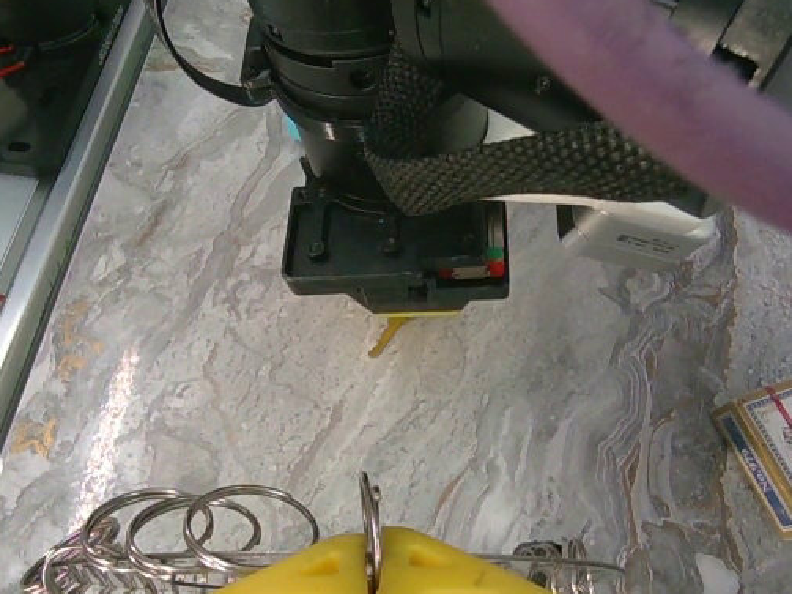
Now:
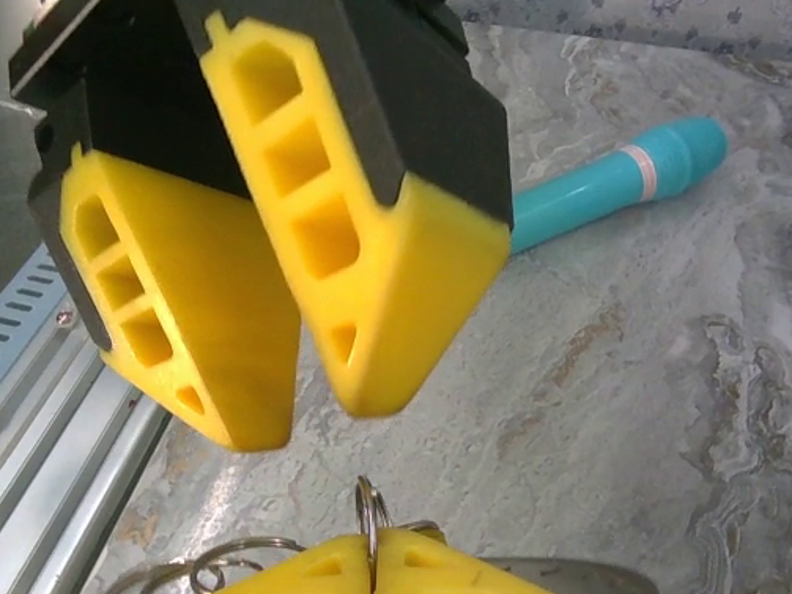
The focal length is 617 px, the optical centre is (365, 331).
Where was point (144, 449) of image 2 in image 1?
[25, 349]
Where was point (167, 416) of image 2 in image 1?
[47, 308]
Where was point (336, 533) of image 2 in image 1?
[262, 410]
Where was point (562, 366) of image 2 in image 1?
hidden
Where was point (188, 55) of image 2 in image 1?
out of view
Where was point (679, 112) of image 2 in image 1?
out of view
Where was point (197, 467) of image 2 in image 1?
[93, 360]
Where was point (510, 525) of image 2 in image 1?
[442, 379]
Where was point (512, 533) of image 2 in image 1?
[445, 386]
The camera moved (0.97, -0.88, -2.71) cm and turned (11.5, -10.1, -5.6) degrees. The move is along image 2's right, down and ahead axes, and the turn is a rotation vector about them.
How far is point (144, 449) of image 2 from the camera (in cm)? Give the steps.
In image 1: (25, 349)
Lens distortion: small
With the camera's turn undone = (25, 349) rotated by (-11.5, 10.1, 5.6) degrees = (144, 442)
Disparity in y = 442 - 449 = -7 px, too small to triangulate
Estimated depth ≈ 30.9 cm
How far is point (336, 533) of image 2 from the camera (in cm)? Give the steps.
In image 1: (262, 410)
Lens distortion: small
With the camera's turn undone = (262, 410) rotated by (-11.5, 10.1, 5.6) degrees = (356, 533)
Disparity in x = 356 - 336 = 20 px
Pixels from centre = 356 - 365 = -9 px
Depth = (focal length × move right - pixels from centre × move ahead) / disparity = (617 × 0.97 - (-9) × (-2.71)) / 20 = (598.49 - 24.39) / 20 = 574.1 / 20 = 28.7 cm
